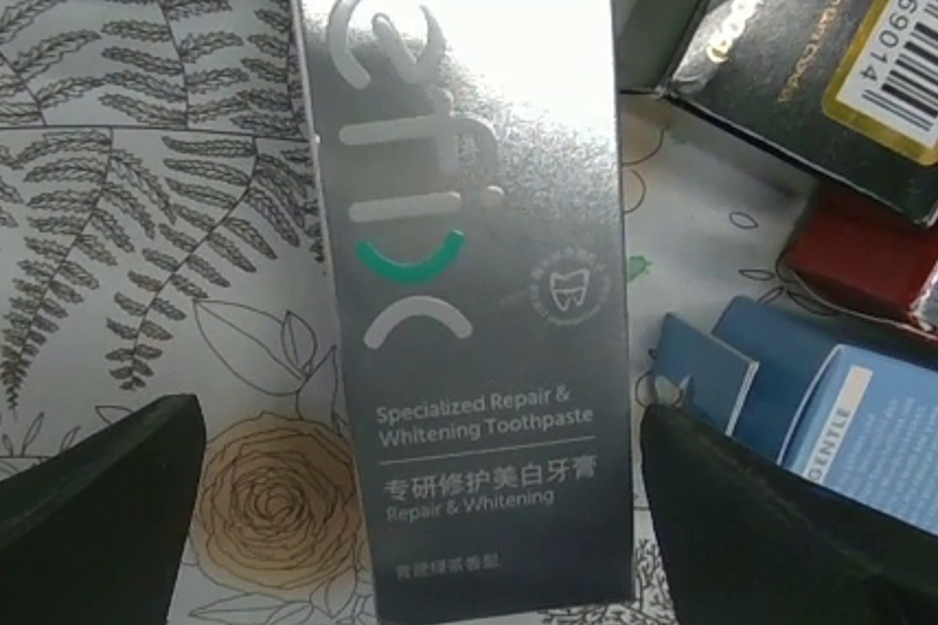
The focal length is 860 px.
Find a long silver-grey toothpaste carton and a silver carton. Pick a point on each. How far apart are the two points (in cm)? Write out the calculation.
Long silver-grey toothpaste carton: at (454, 224), depth: about 12.2 cm
Silver carton: at (454, 180), depth: about 12.0 cm
Gap across the image: about 0.6 cm
Depth gap = 12.2 - 12.0 = 0.2 cm
Total distance = sqrt(gap across the image^2 + depth gap^2) = sqrt(0.6^2 + 0.2^2) = 0.6 cm
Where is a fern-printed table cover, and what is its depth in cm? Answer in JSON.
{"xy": [7, 224], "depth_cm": 15.4}
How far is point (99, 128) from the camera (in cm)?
15.1
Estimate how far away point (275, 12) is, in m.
0.15
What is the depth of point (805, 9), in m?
0.12
